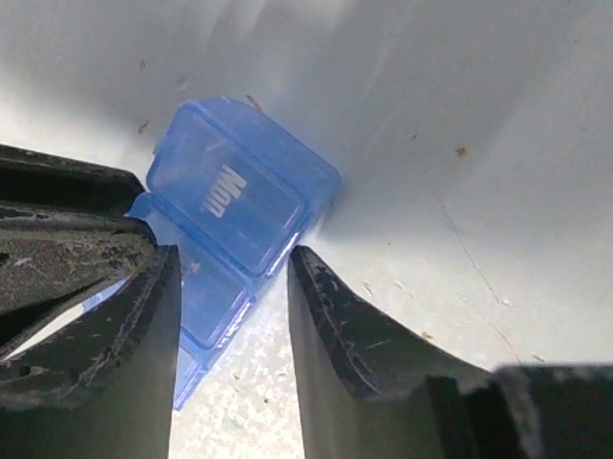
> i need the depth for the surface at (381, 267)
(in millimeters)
152 millimeters.
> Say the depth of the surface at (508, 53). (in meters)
0.124 meters.
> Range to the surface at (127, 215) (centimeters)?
15.0 centimeters.
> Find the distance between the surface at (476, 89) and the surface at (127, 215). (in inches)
3.4 inches.
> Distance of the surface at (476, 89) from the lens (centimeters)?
12.9 centimeters.
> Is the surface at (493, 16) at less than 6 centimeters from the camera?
No.
